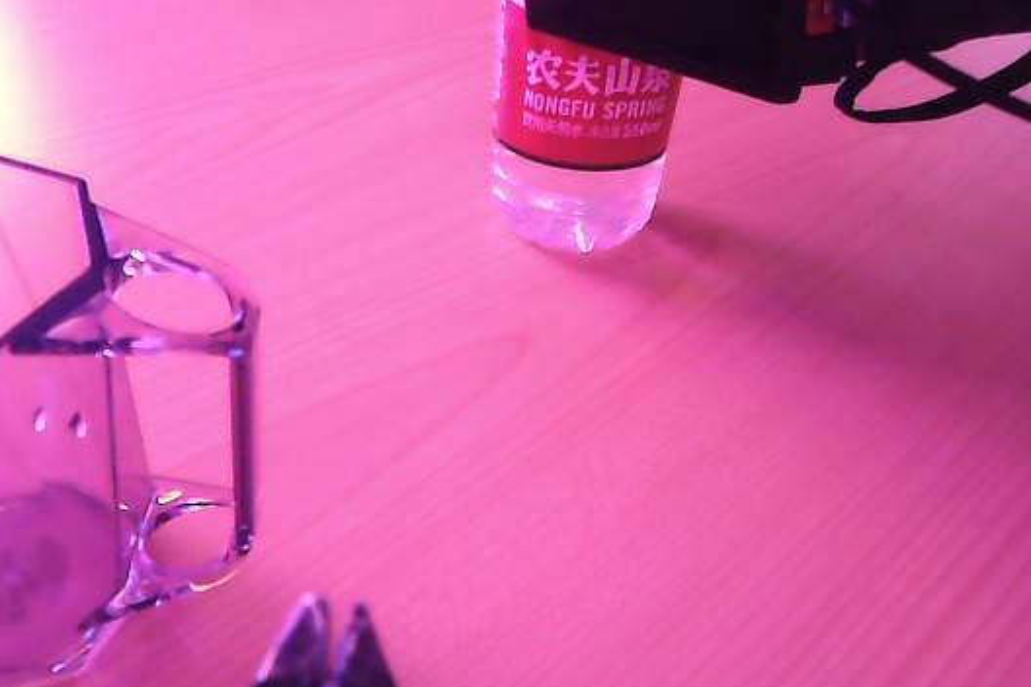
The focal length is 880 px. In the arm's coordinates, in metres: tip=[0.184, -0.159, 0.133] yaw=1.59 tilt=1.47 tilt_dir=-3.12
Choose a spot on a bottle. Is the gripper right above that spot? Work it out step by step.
Bottle: at (582, 127)
Going straight down, the gripper lands: below the picture
Error right in the picture ≈ 0.060 m
Error up in the picture ≈ 0.224 m
Picture right, in the arm's axes = (cos(yaw), sin(yaw)) = (cos(1.59), sin(1.59)) = (-0.019, 1.000)
Picture up, in the arm's axes = (-sin(yaw), cos(yaw)) = (-1.000, -0.019)
Move = error right × picture right + error up × picture up = 0.060 × (-0.019, 1.000) + 0.224 × (-1.000, -0.019) = (-0.225, 0.056) m
Target = tip + move = (0.184, -0.159) + (-0.225, 0.056) = (-0.041, -0.103) m
Length of the move = √((-0.225)² + 0.056²) = 0.232 m
Lined up (within 0.02 m)? 0.232 ≥ 0.02, so no
